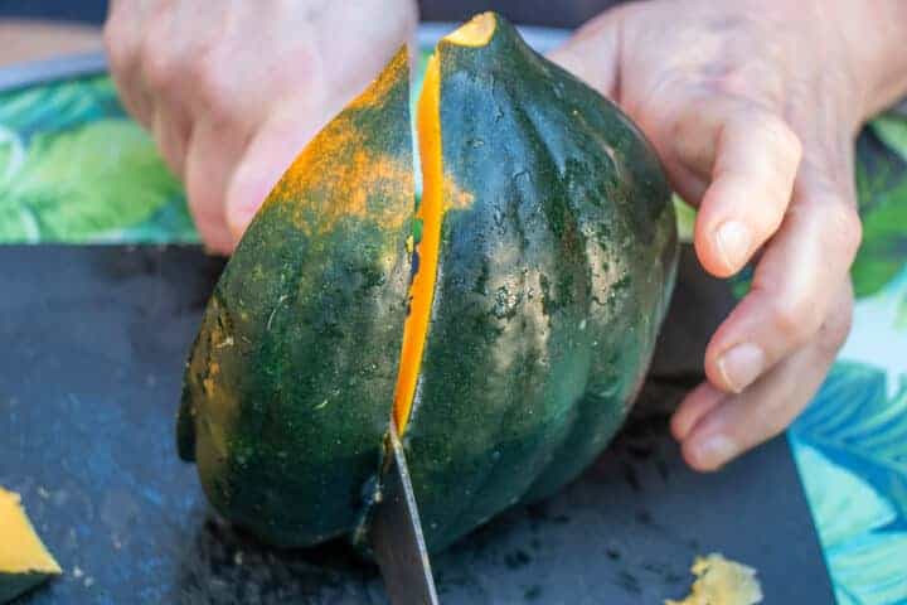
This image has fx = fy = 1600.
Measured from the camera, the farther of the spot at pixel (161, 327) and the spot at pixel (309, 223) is the spot at pixel (161, 327).
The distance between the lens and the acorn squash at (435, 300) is 0.375 m.
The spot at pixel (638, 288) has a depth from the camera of 0.406 m.
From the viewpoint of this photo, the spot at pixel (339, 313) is 0.373 m away.
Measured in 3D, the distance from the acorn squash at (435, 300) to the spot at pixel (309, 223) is 0.035 m.
